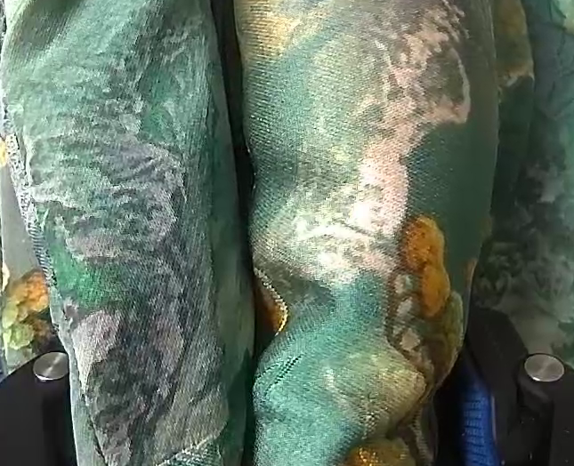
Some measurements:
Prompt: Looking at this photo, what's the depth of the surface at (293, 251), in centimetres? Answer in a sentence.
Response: Along the camera's viewing axis, the surface at (293, 251) is 8.6 centimetres out.

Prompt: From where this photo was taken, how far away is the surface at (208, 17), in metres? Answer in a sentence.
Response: From the lens, the surface at (208, 17) is about 0.090 metres away.

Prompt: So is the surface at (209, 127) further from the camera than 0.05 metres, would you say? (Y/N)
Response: Y

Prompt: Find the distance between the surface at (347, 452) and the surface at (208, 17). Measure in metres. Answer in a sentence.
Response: The distance from the surface at (347, 452) to the surface at (208, 17) is 0.076 metres.

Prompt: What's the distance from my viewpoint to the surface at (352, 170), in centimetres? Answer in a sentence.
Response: Relative to the camera, the surface at (352, 170) sits at a depth of 8.5 centimetres.

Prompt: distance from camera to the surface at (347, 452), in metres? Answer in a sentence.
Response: The surface at (347, 452) lies at roughly 0.082 metres from the camera.

